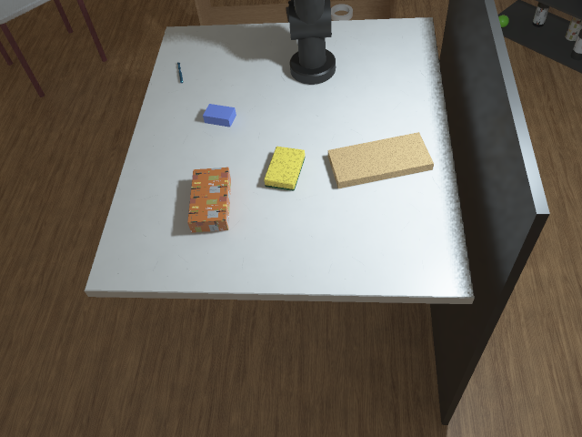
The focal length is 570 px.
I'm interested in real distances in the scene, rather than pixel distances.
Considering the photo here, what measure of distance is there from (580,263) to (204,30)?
156.3cm

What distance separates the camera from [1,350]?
2.06 metres

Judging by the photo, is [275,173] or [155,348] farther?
[155,348]

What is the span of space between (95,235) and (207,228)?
4.003 ft

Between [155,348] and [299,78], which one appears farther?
[155,348]

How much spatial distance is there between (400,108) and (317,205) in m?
0.38

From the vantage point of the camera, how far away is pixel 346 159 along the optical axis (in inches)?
53.85

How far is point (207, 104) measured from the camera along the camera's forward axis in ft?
5.12

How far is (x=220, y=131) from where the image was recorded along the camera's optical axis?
1.49 metres

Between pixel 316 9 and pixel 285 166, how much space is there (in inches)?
15.50

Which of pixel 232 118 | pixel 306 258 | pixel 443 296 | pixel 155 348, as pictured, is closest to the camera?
pixel 443 296

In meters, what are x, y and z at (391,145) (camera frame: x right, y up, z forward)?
(0.245, 0.178, 1.385)

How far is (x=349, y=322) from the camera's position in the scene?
202.1 centimetres

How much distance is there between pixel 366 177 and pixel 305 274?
0.29 m

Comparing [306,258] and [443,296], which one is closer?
[443,296]

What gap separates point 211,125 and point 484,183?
2.325ft

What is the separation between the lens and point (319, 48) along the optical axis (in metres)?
1.51

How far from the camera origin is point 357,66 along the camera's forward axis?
1.60m

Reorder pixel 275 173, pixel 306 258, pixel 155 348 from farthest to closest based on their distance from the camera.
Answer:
pixel 155 348, pixel 275 173, pixel 306 258

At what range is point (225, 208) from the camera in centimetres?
128.7

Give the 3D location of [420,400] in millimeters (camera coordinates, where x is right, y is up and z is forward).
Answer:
(419, -587, 1841)

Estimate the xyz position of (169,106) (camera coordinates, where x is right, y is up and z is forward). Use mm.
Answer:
(-337, 309, 1566)

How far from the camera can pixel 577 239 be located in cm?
215.4
